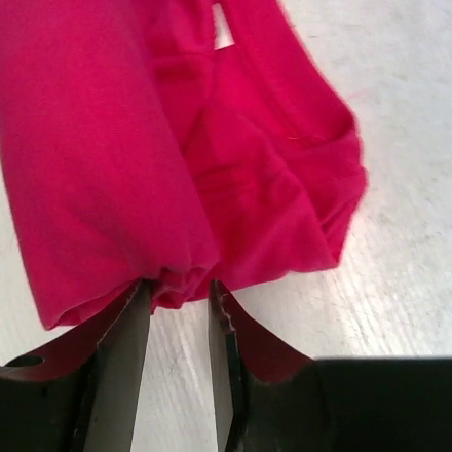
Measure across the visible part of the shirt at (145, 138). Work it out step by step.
Physical size ≈ 15.8 cm
Edges: (1, 163), (346, 104)
Size in the image = √((346 - 1)² + (163 - 104)²) = 350 px
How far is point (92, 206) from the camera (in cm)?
15.8
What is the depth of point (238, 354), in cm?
8.0
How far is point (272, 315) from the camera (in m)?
0.20
